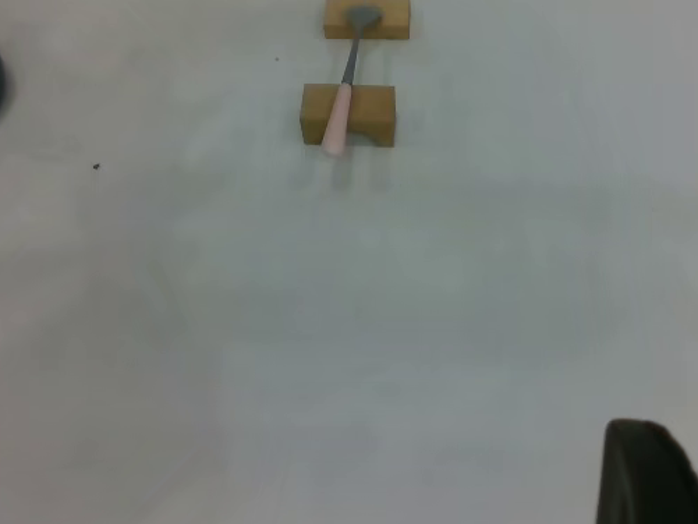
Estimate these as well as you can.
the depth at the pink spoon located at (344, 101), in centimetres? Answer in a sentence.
The camera is 55.2 centimeters from the pink spoon located at (344, 101).
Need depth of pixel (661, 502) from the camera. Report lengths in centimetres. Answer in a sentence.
I'd say 9.8 centimeters.
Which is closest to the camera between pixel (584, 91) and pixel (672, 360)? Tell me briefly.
Pixel (672, 360), by the look of it.
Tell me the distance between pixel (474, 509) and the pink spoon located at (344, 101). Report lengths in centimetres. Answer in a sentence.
My estimate is 26.6 centimeters.
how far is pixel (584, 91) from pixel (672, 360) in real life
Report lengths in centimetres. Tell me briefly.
Best guess: 21.0 centimeters.
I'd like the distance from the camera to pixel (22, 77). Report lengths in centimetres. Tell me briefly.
63.9 centimeters, roughly.
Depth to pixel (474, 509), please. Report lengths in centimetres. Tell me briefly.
Roughly 46.6 centimeters.
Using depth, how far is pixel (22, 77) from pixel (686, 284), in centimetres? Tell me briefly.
Looks like 48.9 centimeters.
